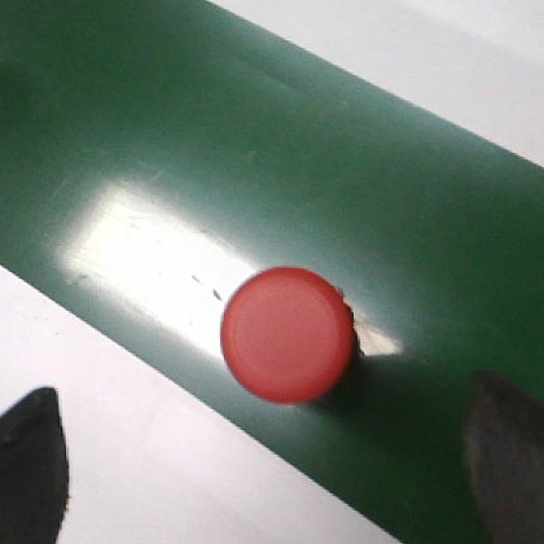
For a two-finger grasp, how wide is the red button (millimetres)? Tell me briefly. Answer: In reality, the red button is 34 mm wide.
